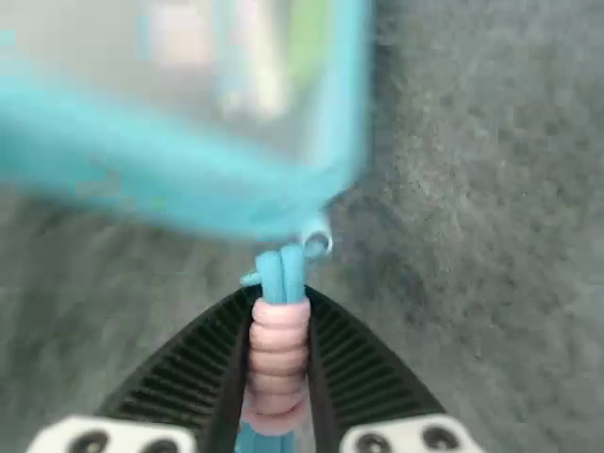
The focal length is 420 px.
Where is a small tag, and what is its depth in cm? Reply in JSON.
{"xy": [181, 44], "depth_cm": 18.1}
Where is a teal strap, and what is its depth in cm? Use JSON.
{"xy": [281, 271], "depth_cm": 12.0}
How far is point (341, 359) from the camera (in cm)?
10.0
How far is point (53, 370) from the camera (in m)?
0.182
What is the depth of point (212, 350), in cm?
9.9
